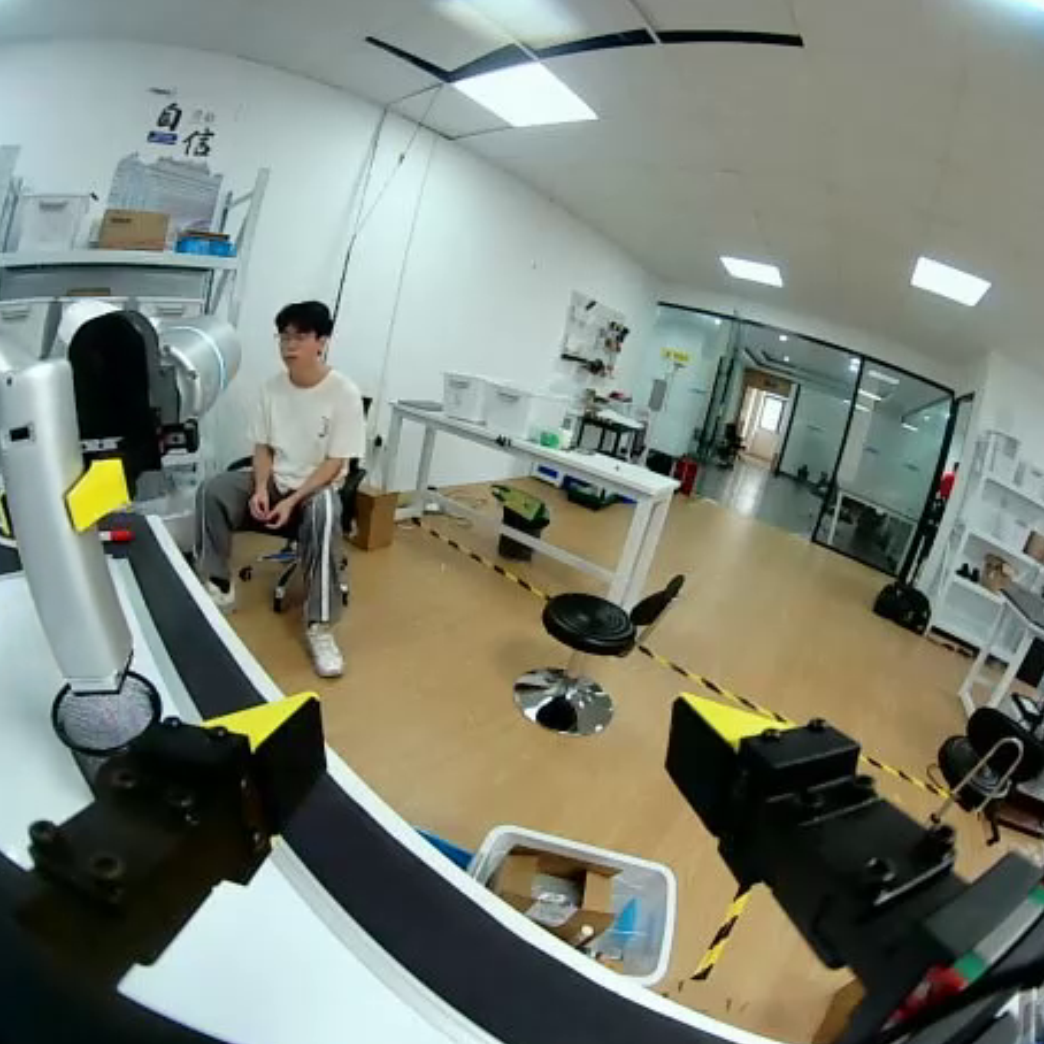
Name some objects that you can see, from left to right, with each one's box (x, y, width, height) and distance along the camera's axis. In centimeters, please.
1. brown cardboard box: [99, 209, 71, 42], 125.4 cm
2. white storage bin: [136, 297, 66, 25], 143.6 cm
3. brown cardboard box: [352, 488, 48, 62], 256.0 cm
4. white table: [382, 402, 296, 205], 187.0 cm
5. white storage bin: [444, 373, 44, 50], 241.5 cm
6. white storage bin: [469, 826, 207, 161], 76.4 cm
7. brown cardboard box: [490, 849, 126, 96], 72.8 cm
8. black office chair: [513, 575, 172, 161], 164.9 cm

